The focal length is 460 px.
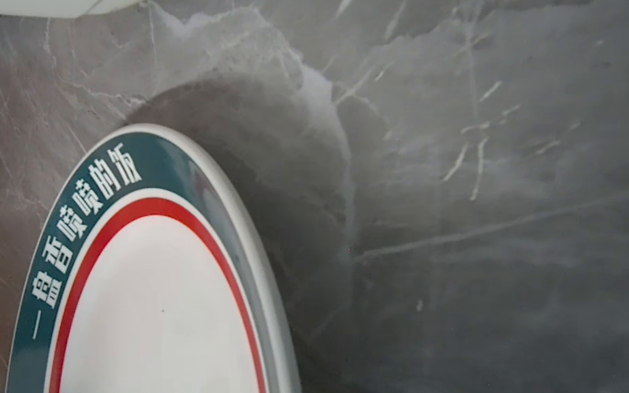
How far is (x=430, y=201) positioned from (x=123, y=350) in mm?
132

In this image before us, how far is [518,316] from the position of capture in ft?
0.328

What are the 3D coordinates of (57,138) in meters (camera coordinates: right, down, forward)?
(-0.131, -0.028, 0.229)

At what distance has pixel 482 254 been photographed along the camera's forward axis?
0.342ft

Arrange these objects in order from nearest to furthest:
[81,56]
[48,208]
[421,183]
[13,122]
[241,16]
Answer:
1. [421,183]
2. [241,16]
3. [81,56]
4. [48,208]
5. [13,122]

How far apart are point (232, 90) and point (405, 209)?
7.1 cm

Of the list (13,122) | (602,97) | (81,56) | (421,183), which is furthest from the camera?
(13,122)

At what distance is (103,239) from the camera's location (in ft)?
0.604

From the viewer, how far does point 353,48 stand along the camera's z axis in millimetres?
122

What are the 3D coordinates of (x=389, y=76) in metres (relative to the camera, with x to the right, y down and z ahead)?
(0.018, -0.028, 0.116)

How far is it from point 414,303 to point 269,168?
0.190 ft

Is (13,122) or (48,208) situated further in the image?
(13,122)

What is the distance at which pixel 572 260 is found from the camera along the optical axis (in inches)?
3.68

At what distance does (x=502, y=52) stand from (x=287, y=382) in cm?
7.8

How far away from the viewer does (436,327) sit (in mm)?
111

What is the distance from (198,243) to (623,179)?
111 mm

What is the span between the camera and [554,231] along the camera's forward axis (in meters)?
0.095

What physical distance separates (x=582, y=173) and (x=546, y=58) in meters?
0.023

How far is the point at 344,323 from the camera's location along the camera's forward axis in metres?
0.127

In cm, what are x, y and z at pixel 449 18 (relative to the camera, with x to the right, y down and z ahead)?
(3.0, -3.8, 10.7)

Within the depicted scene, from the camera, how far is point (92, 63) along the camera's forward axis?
0.205 meters

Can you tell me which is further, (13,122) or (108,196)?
(13,122)
